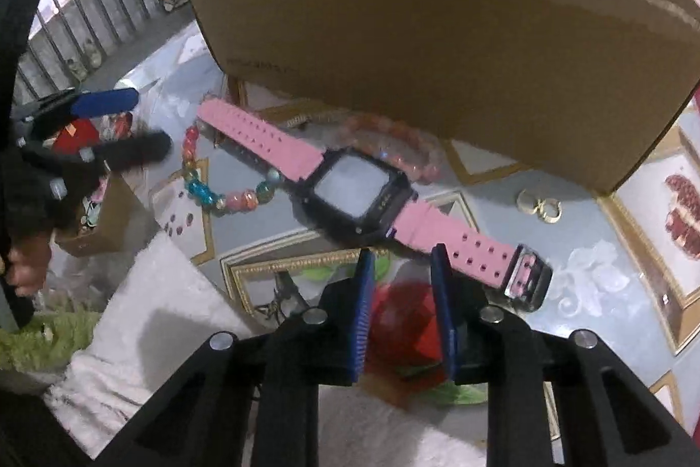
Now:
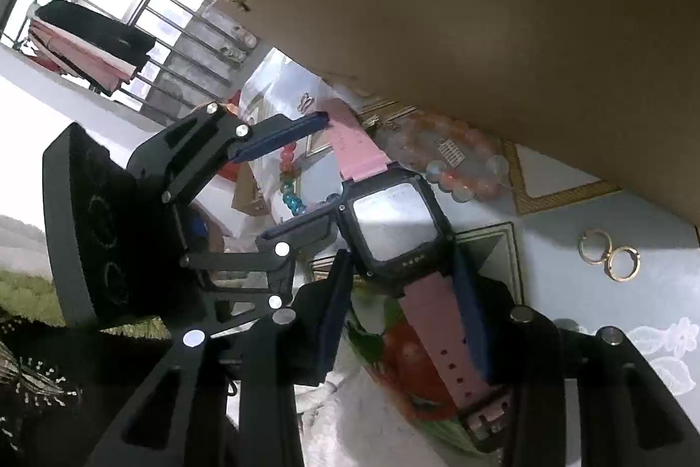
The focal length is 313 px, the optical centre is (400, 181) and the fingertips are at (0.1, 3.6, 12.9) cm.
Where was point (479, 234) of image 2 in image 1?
[436, 200]
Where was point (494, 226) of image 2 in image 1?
[446, 194]
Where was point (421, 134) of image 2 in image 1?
[359, 131]
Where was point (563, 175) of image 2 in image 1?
[490, 159]
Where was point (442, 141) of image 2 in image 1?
[384, 137]
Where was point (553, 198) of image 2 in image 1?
[487, 174]
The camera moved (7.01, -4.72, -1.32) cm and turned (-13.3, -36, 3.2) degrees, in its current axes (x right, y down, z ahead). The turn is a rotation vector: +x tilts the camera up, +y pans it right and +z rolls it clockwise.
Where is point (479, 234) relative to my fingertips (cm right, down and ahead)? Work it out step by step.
Same point in image 1: (436, 200)
Lens distortion: small
Corrected for the turn = (436, 200) rotated by (13.3, 36, -3.2) degrees = (691, 108)
Shift in x = 691 - 479 = 212 px
Pixels from centre = 691 - 400 = 291 px
Depth = (focal length · move right - pixels from centre · move ahead) / shift = (313 · 7.01 - 291 · (-1.32)) / 212 = (2194.13 - (-384.12)) / 212 = 2578.25 / 212 = 12.2 cm
Right of the camera = (x - centre x) · depth / focal length = (479 - 400) · 12.2 / 313 = 3.1 cm
Down from the camera = (y - centre y) · depth / focal length = (234 - 181) · 12.2 / 313 = 2.1 cm
From the fingertips = (right, down, depth) - fingertips = (3.1, 2.1, 12.2) - (0.1, 3.6, 12.9) = (3.0, -1.5, -0.7) cm
Is that point where the fingertips would close? maybe
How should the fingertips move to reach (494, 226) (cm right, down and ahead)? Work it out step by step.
Same point in image 1: (446, 194)
Lens distortion: small
Corrected for the turn = (446, 194) rotated by (13.3, 36, -3.2) degrees = (710, 97)
Shift in x = 710 - 494 = 216 px
Pixels from centre = 710 - 400 = 310 px
Depth = (focal length · move right - pixels from centre · move ahead) / shift = (313 · 7.01 - 310 · (-1.32)) / 216 = (2194.13 - (-409.2)) / 216 = 2603.33 / 216 = 12.1 cm
Right of the camera = (x - centre x) · depth / focal length = (494 - 400) · 12.1 / 313 = 3.6 cm
Down from the camera = (y - centre y) · depth / focal length = (226 - 181) · 12.1 / 313 = 1.7 cm
From the fingertips = (right, down, depth) - fingertips = (3.6, 1.7, 12.1) - (0.1, 3.6, 12.9) = (3.5, -1.9, -0.8) cm
Is that point where the fingertips would close? no
